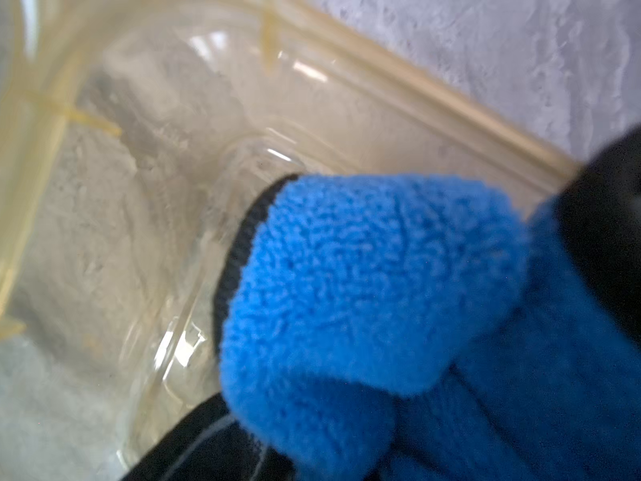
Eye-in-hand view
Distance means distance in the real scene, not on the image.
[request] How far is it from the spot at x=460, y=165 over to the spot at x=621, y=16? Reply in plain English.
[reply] Just about 7.8 cm.
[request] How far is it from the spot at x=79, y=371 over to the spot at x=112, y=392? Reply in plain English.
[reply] Just about 1.6 cm.
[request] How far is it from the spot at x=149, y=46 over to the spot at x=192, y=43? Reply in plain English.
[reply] Just about 1.7 cm.
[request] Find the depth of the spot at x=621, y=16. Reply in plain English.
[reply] 10.3 cm.
